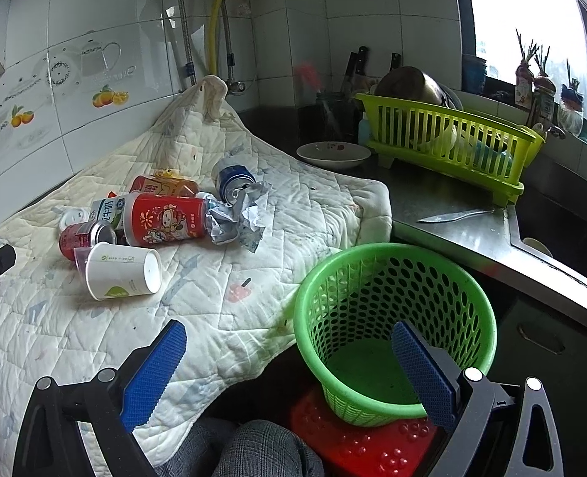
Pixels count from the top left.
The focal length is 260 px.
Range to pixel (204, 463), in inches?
About 10.3 inches

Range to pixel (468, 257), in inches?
About 13.0 inches

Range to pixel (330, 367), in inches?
About 17.7 inches

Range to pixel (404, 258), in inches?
About 15.2 inches

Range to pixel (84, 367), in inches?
About 7.1 inches

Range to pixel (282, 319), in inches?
About 12.4 inches

